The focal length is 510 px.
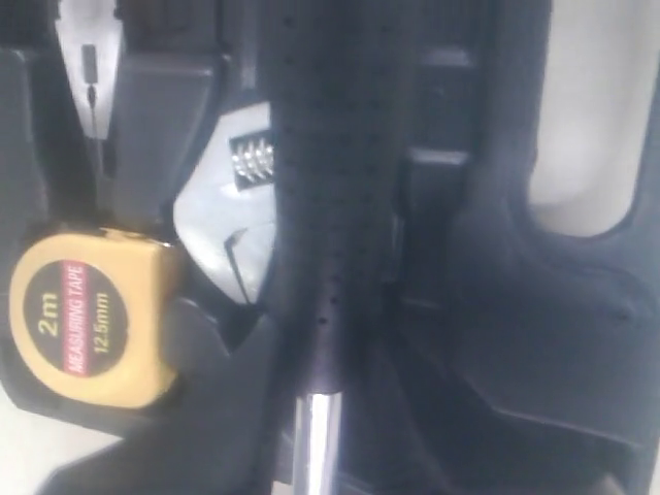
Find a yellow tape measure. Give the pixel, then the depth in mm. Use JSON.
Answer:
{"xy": [88, 316], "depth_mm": 166}

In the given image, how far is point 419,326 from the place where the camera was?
0.449 feet

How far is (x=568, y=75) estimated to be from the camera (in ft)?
0.424

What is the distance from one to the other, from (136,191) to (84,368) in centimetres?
6.4

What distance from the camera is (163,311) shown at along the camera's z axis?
16.3cm

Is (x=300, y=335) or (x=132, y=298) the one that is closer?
(x=300, y=335)

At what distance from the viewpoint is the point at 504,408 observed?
13.2 centimetres

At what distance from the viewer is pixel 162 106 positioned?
0.484 ft

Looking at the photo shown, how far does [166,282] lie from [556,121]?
122mm

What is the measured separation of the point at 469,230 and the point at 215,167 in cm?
7.3

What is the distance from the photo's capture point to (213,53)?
0.471 ft

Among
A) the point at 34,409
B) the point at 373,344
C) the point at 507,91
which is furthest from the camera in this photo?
the point at 34,409

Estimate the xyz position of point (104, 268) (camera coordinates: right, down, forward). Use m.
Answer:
(-0.070, 0.014, 0.160)

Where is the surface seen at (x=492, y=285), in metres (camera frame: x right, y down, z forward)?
(0.041, 0.015, 0.128)

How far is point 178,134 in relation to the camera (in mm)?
147

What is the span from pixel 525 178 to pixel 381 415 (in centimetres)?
7.4

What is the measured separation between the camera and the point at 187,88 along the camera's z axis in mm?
144

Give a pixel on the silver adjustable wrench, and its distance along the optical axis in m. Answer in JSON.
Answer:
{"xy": [222, 222], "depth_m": 0.149}

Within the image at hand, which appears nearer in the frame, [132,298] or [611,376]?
[611,376]
